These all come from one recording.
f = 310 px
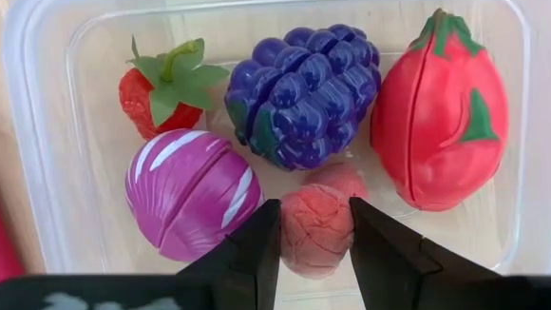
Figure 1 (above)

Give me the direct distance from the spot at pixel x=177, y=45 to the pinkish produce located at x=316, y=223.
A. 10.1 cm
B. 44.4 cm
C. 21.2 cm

A

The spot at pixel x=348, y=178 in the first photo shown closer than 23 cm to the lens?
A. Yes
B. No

A

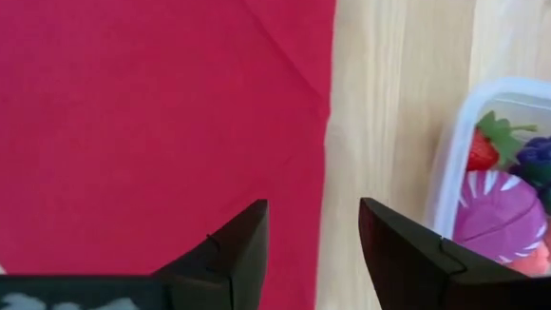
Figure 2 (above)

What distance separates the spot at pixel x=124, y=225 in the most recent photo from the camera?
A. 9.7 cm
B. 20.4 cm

B

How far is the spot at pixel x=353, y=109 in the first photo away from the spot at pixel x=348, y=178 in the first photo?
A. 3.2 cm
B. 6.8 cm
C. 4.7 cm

A

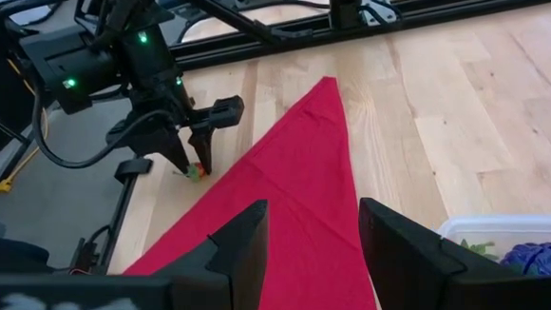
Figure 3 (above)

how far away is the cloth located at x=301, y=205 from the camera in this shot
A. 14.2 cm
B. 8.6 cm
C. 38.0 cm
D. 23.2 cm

C

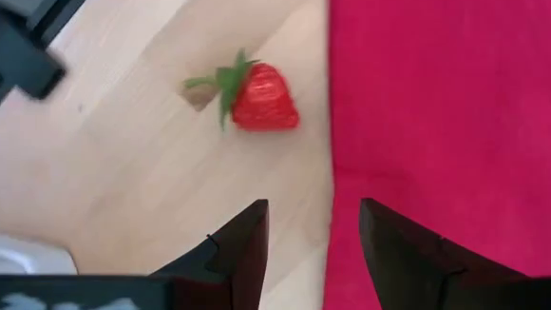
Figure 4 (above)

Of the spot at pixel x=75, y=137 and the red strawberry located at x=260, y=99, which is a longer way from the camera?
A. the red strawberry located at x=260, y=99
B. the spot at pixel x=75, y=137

B

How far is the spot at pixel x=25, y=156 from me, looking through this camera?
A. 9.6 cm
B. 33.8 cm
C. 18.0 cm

C

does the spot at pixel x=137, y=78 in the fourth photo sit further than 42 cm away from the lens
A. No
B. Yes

A

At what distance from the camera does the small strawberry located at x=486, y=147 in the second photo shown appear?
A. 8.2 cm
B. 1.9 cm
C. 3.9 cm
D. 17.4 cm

D

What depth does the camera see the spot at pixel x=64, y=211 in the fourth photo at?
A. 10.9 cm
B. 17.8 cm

B

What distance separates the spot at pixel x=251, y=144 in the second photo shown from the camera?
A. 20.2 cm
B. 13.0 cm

A

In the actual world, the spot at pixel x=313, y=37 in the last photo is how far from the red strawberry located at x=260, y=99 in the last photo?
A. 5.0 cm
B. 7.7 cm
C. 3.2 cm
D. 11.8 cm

A

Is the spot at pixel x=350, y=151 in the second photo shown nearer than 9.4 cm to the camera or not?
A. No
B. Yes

A

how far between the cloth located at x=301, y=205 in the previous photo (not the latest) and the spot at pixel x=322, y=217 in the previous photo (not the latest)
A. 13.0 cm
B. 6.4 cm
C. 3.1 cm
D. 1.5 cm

C

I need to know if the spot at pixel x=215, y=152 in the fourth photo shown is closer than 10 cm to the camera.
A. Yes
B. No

B

